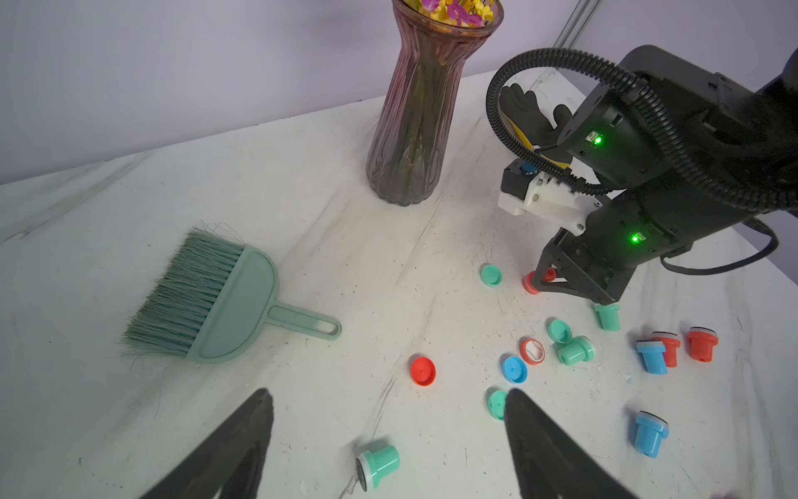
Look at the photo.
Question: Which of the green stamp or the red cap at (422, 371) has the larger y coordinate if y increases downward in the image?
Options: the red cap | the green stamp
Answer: the green stamp

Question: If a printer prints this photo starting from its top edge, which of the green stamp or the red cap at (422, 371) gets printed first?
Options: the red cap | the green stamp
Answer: the red cap

